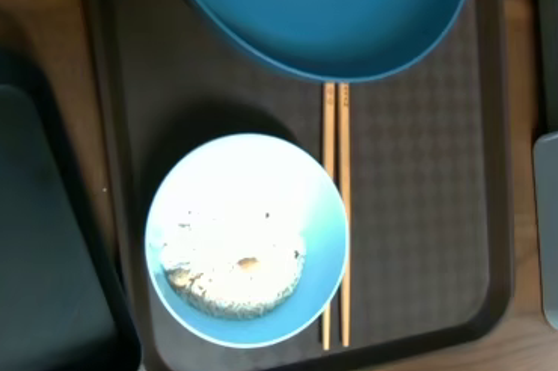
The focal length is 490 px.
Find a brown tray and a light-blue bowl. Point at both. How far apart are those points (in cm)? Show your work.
Brown tray: pixel (187, 91), depth: about 30.4 cm
Light-blue bowl: pixel (248, 171), depth: about 29.4 cm
Gap across the image: about 6.4 cm
Depth gap = 30.4 - 29.4 = 1.0 cm
Straight-line distance = sqrt(gap across the image^2 + depth gap^2) = sqrt(6.4^2 + 1.0^2) = 6.5 cm
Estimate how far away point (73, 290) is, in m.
0.288
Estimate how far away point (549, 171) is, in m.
0.402
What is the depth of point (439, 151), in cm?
37.8
